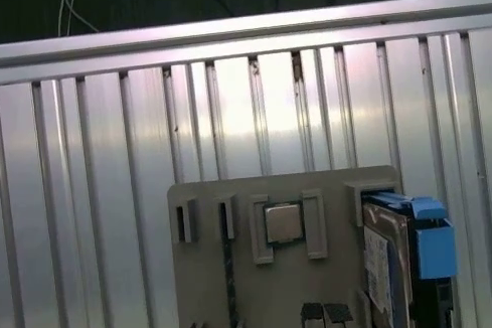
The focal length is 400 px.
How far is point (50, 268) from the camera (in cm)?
36.1
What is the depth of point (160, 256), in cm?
36.5
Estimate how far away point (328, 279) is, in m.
0.36
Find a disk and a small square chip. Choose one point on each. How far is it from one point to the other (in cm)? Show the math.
Disk: pixel (388, 268), depth ≈ 25.6 cm
Small square chip: pixel (281, 222), depth ≈ 35.0 cm
Difference in the image plane ≈ 7.5 cm
Depth difference = 35.0 - 25.6 = 9.4 cm
Total distance = sqrt(difference in the image plane^2 + depth difference^2) = sqrt(7.5^2 + 9.4^2) = 12.0 cm
